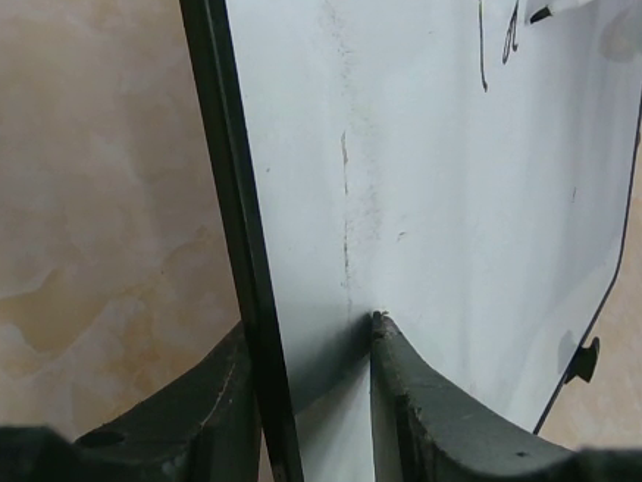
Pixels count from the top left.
farther from viewpoint the spot at pixel column 561, row 349 vs the spot at pixel column 435, row 102:
spot at pixel column 561, row 349
depth offset the spot at pixel column 485, row 9 relative to the spot at pixel column 275, row 334 (cm):
6.4
camera-to-spot at pixel column 159, row 78 distance (cm):
28.8
depth at the spot at pixel column 304, row 312 (cm):
12.1
the spot at pixel column 304, row 312 to the spot at pixel column 275, row 334 straight line (cm):
1.0
